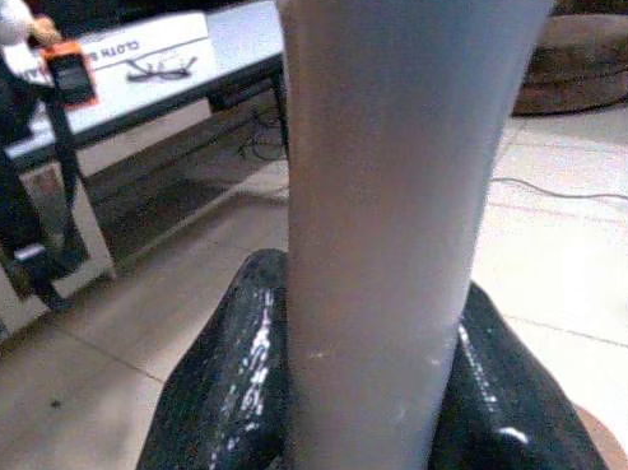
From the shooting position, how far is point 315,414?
0.205ft

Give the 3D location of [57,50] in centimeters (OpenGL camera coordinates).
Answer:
(-36.5, 26.3, -72.5)

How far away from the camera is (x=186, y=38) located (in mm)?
1117

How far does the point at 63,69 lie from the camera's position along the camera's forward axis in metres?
0.720

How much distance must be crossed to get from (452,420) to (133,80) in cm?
90.2

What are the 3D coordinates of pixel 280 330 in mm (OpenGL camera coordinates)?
(-4, -12, -67)

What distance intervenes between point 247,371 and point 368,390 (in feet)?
0.048

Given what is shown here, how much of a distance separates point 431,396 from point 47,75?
2.593ft

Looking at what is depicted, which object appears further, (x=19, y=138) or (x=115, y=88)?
(x=115, y=88)

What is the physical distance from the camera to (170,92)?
0.769 metres

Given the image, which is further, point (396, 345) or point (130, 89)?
point (130, 89)

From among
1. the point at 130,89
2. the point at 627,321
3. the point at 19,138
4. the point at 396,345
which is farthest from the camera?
the point at 627,321

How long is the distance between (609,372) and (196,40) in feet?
3.535

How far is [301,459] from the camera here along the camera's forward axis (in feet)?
0.217

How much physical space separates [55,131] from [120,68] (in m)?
0.390

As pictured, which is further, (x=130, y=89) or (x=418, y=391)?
(x=130, y=89)

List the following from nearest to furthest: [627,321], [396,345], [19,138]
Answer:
1. [396,345]
2. [19,138]
3. [627,321]

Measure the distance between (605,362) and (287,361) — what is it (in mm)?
1127

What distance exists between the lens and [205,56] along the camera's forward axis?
0.956m

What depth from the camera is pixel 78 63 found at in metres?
0.731

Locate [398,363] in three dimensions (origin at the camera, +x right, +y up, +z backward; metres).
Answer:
(0.009, -0.014, -0.058)

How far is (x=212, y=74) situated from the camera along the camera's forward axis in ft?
2.722

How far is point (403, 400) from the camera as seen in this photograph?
0.061 metres
